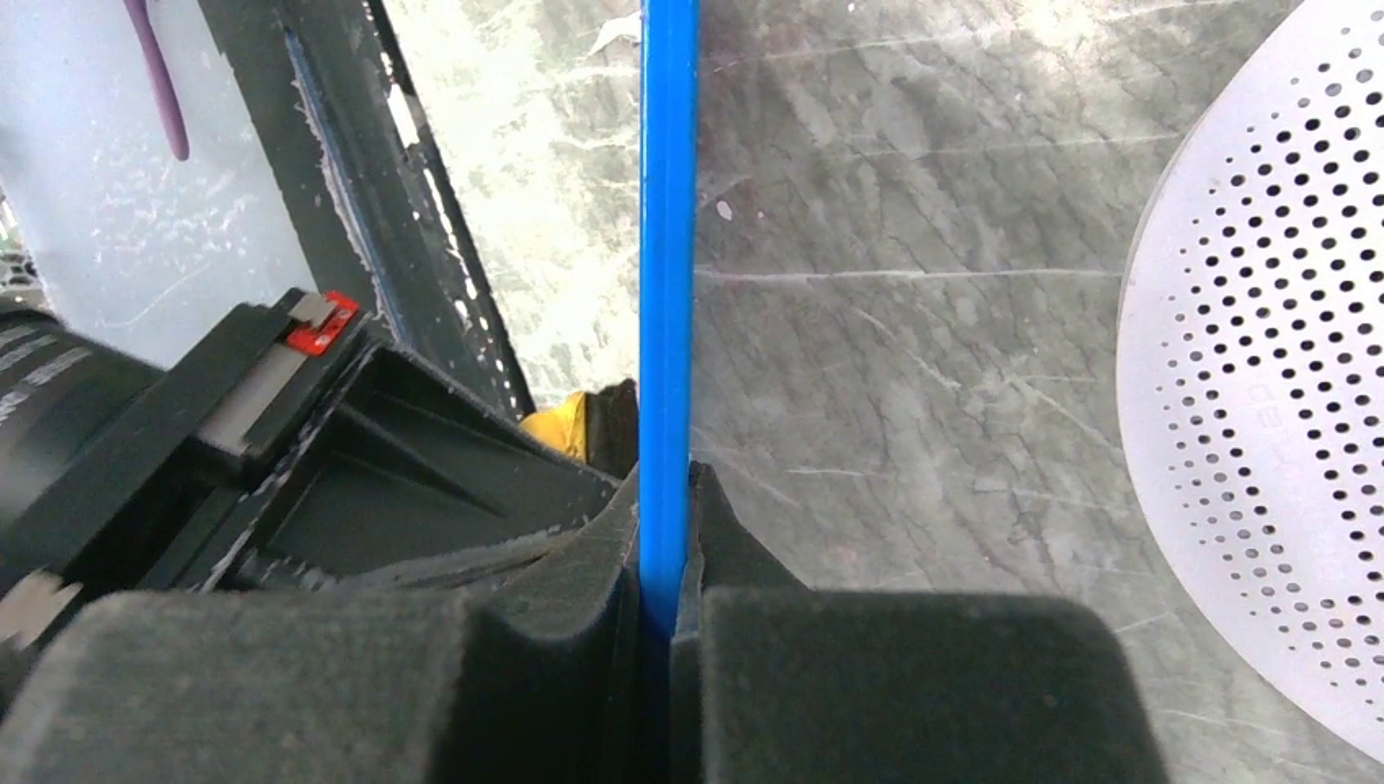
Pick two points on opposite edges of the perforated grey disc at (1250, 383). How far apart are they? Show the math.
Real size ≈ 13.2 cm
Opposite edges: (1250, 57), (1250, 665)
Size in the image = 665 - 57 = 608 px
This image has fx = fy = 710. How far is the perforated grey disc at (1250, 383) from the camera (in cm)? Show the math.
Depth = focal length · real size / size in the image = 710 · 13.2 / 608 = 15.4 cm
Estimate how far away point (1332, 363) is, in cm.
14.2
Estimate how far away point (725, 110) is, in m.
0.267
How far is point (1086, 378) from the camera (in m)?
0.225
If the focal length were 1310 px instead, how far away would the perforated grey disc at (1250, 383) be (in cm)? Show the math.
Depth = focal length · real size / size in the image = 1310 · 13.2 / 608 = 28.4 cm
